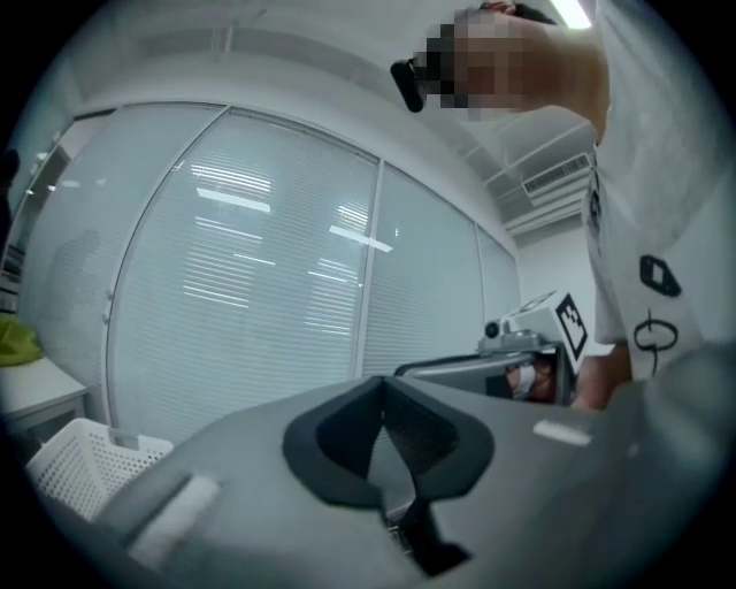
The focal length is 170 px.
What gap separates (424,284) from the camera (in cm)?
102.0

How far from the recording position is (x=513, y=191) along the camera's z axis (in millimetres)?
1731

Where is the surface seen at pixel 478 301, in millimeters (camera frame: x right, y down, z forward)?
(855, 71, 1285)

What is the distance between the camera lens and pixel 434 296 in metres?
1.043

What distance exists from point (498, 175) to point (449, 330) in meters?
1.953

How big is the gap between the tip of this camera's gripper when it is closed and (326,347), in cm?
65.3

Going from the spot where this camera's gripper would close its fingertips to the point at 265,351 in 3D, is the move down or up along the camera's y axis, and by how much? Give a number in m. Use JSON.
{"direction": "down", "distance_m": 0.172}

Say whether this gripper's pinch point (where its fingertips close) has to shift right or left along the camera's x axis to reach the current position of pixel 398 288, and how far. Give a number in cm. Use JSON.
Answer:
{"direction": "right", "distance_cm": 12.4}

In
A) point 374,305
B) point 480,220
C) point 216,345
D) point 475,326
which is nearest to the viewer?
point 216,345

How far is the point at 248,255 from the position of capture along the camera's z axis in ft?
1.989

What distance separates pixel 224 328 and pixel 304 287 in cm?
35.5

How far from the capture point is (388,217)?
980mm

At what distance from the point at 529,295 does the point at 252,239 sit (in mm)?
2723

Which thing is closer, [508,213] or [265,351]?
[265,351]

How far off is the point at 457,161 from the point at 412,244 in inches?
62.26

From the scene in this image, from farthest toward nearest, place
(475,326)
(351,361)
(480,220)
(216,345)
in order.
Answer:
(480,220)
(475,326)
(351,361)
(216,345)

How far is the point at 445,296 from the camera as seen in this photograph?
1.094 metres

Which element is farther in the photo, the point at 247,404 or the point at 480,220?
the point at 480,220

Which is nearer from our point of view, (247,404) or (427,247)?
(247,404)

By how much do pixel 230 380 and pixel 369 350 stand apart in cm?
59.6

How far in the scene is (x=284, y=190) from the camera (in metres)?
0.713

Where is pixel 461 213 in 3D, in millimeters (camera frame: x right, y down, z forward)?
(806, -737, 1412)

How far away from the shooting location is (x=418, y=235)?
107.2 cm

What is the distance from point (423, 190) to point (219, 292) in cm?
143.5

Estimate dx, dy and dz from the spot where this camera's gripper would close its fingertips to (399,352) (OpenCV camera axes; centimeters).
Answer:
(12.3, 25.3, 74.8)

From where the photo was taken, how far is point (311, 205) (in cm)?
76.8

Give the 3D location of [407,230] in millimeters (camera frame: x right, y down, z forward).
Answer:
(210, -393, 1035)
